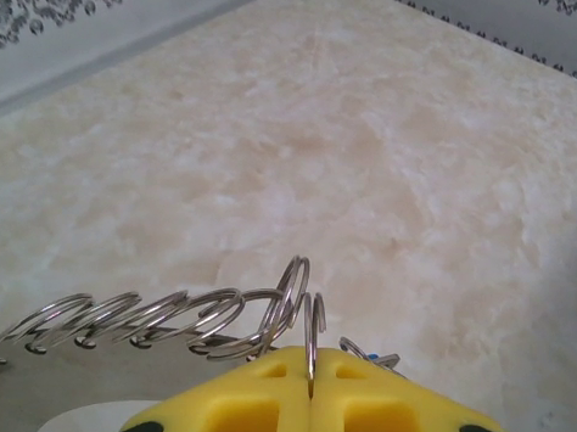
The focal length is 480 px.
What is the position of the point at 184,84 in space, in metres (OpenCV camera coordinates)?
(-0.105, -0.134, 0.487)

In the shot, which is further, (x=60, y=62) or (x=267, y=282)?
(x=60, y=62)

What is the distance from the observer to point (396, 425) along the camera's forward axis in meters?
0.073

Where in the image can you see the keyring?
(35, 383)

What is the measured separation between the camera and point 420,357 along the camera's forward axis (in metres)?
0.317

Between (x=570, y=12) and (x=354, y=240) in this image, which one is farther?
(x=570, y=12)

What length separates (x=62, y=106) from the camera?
448mm

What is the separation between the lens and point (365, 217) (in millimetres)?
393

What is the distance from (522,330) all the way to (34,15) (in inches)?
19.71

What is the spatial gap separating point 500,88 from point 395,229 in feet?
0.890

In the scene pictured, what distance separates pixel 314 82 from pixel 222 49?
0.115 m

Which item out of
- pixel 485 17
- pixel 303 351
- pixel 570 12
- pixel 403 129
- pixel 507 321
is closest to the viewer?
pixel 303 351

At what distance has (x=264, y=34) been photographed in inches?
22.27

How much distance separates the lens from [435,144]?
46.2cm

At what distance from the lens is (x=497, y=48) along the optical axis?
599 millimetres

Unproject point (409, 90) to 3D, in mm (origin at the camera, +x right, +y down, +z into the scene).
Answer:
(134, -138, 518)

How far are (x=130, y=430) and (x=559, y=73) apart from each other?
0.652 m

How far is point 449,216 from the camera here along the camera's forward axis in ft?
1.314
